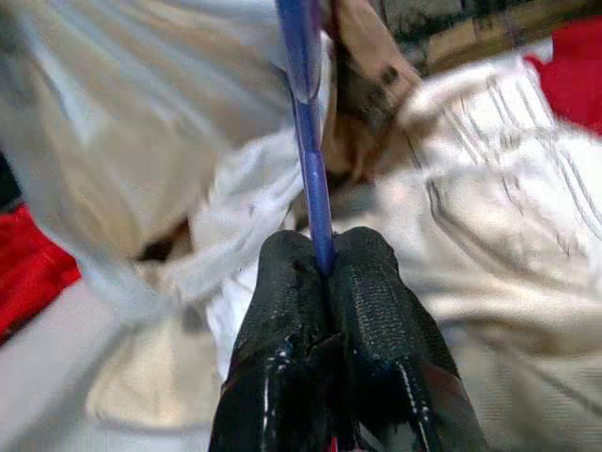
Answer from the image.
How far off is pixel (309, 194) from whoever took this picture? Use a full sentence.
Judging by eye, pixel (309, 194) is 8.7 cm from the camera.

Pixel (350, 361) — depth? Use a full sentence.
Pixel (350, 361) is at a depth of 6.1 cm.

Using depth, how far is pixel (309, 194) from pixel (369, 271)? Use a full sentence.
The distance separating pixel (309, 194) and pixel (369, 271) is roughly 2.4 cm.

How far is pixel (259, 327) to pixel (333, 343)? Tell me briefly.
Straight-line distance, pixel (259, 327) to pixel (333, 343): 1.3 cm.

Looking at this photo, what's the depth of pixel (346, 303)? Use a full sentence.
The range from the camera to pixel (346, 303) is 6.8 cm.

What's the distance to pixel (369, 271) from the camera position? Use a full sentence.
The distance between the lens and pixel (369, 271) is 7.2 cm.

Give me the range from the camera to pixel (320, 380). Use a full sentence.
Looking through the camera, pixel (320, 380) is about 6.0 cm away.

